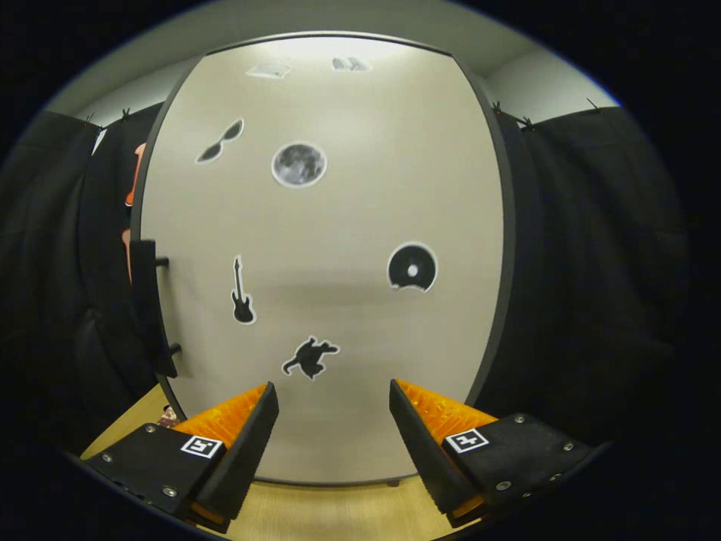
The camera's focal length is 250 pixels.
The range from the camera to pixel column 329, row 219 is 7.8 inches.
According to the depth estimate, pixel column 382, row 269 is 8.3 inches from the camera.
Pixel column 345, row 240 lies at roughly 8.0 inches from the camera.
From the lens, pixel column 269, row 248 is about 7.6 inches away.
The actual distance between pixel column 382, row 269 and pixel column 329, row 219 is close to 2.6 inches.
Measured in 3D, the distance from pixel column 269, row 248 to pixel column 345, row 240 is 2.5 inches.
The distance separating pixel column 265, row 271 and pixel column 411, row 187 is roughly 6.2 inches.
